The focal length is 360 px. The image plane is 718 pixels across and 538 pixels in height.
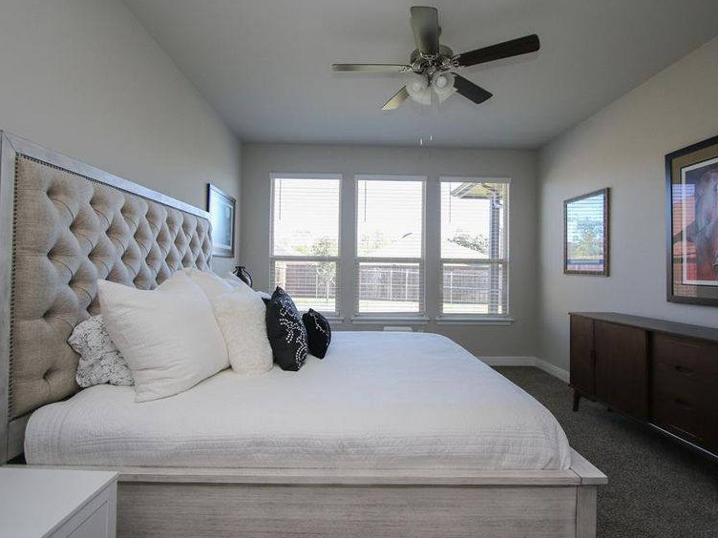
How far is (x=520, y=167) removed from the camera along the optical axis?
4676mm

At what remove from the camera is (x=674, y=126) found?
274cm

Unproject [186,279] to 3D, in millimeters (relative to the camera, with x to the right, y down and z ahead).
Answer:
(-861, 55, 1797)

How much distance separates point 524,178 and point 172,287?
14.5 ft

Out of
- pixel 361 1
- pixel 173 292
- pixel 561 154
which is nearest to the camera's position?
pixel 173 292

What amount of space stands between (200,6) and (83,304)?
179cm

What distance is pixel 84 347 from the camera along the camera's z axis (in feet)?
4.74

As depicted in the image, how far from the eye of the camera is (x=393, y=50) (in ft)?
8.28

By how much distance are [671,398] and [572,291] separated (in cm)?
188

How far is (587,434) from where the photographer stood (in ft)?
8.88

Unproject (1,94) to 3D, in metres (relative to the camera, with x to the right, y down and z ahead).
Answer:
(-1.32, -0.64, 1.31)

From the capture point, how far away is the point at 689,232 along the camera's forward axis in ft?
8.45

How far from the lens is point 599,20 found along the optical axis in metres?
2.21

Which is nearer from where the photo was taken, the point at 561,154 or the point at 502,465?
the point at 502,465

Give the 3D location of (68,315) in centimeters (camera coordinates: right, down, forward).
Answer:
(-117, 19, 144)

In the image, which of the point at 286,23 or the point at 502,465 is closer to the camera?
the point at 502,465

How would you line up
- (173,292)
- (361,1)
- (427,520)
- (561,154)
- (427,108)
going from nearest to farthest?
(427,520), (173,292), (361,1), (427,108), (561,154)

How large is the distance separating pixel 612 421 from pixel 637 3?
9.53 ft

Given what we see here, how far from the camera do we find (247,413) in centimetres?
133

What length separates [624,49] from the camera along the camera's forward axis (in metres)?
2.52

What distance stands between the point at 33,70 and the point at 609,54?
338 cm

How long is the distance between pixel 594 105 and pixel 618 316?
1.97 metres

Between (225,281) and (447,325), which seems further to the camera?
(447,325)
